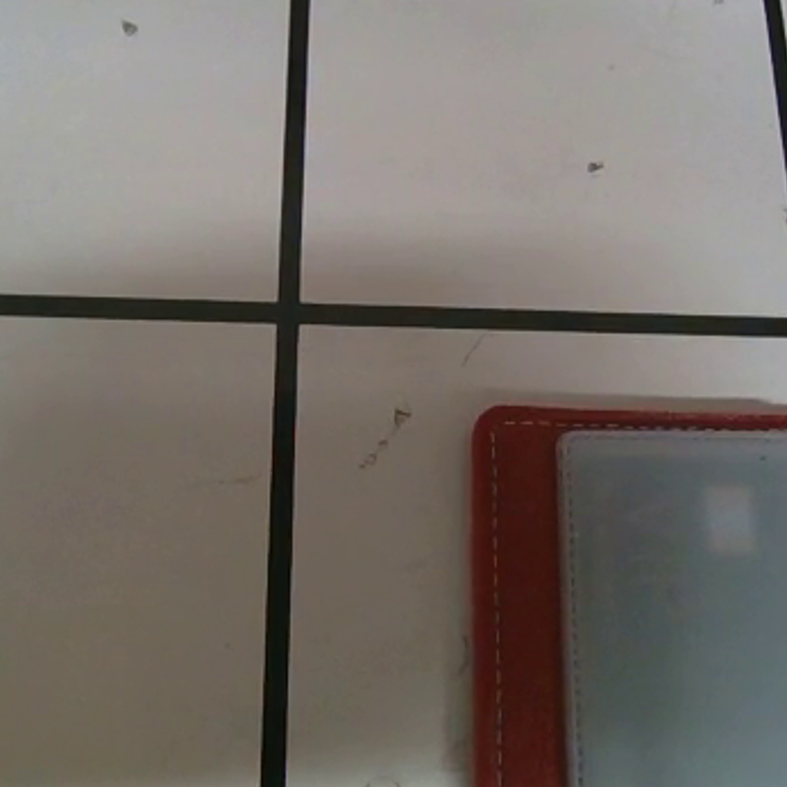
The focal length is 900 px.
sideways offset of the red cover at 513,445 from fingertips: 0.016m to the right
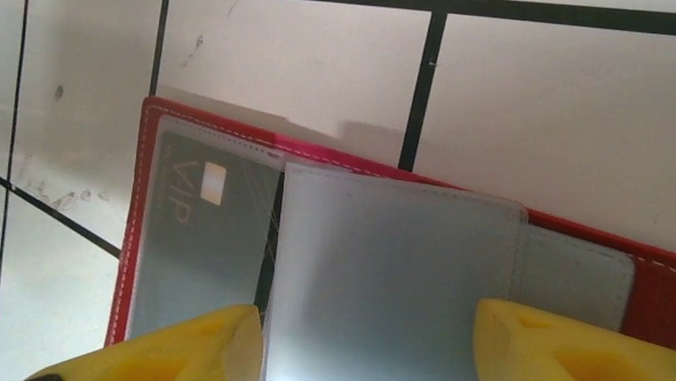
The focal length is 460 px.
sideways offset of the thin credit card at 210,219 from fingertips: 0.045m to the left
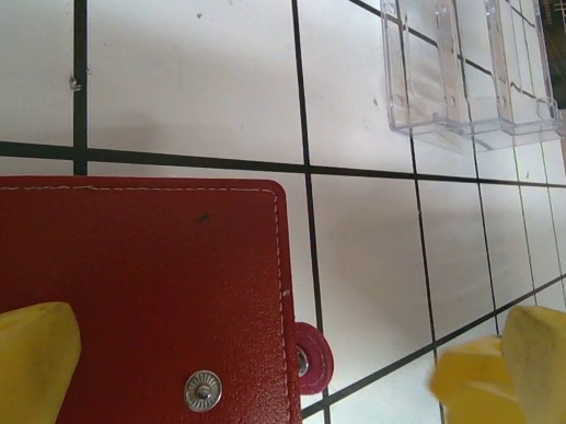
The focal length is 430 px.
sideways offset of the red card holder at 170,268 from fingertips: 0.028m to the left
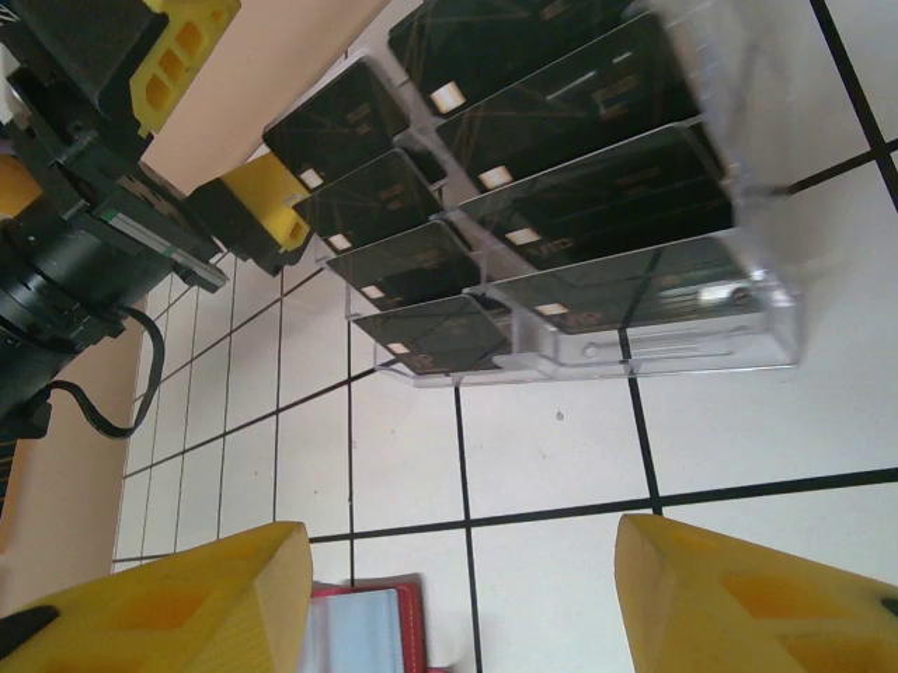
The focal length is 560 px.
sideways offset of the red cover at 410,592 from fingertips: 0.022m to the left
